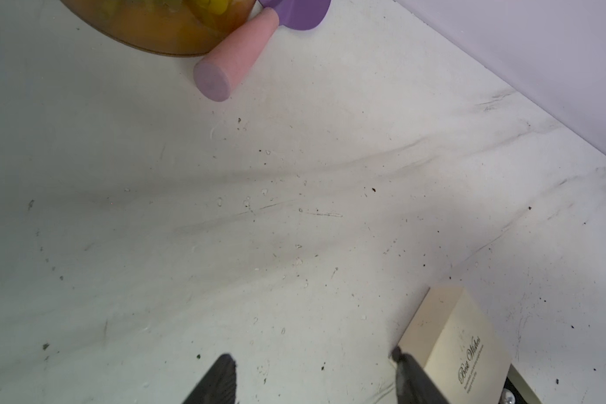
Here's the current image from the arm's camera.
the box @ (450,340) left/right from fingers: right 100 millimetres
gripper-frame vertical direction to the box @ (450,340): down
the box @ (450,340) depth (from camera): 227 millimetres
